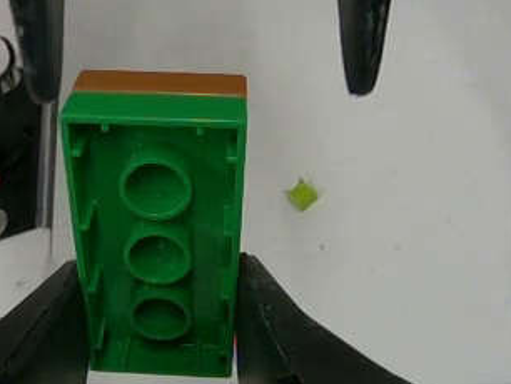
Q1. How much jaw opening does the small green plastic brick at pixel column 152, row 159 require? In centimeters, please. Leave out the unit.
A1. 3.1

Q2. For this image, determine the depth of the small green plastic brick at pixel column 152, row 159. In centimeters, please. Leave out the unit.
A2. 11.5

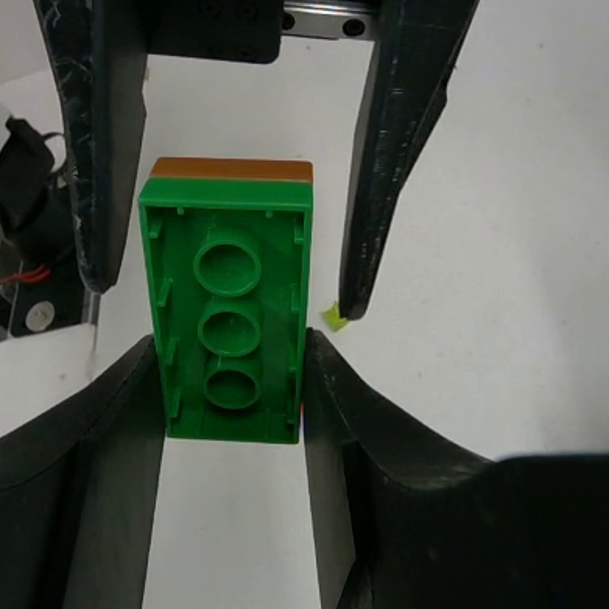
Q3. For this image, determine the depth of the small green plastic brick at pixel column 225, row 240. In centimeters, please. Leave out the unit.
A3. 11.4

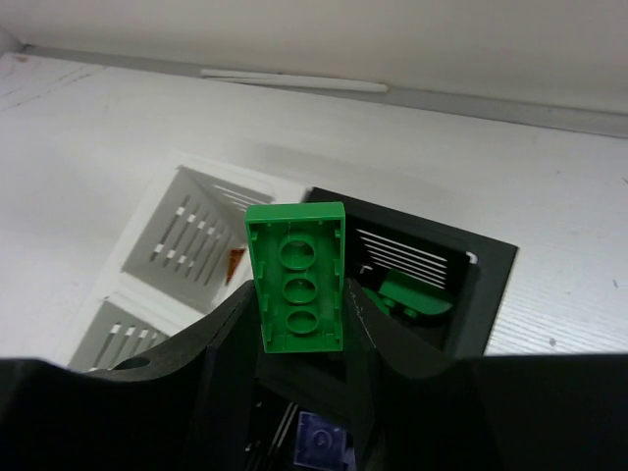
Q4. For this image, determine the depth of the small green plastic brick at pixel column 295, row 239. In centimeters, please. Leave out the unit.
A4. 12.5

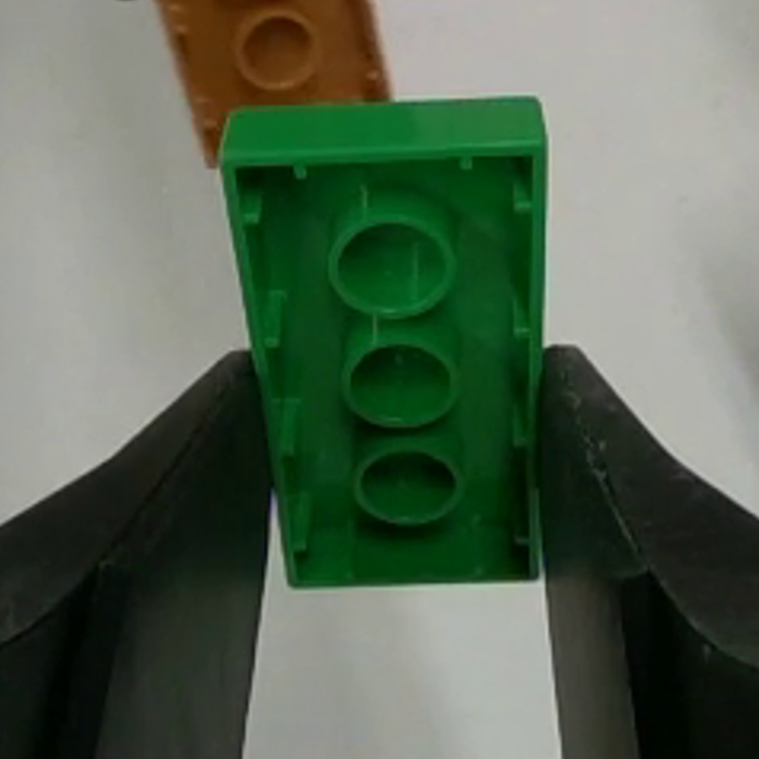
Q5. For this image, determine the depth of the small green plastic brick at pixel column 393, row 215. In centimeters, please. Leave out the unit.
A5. 12.5

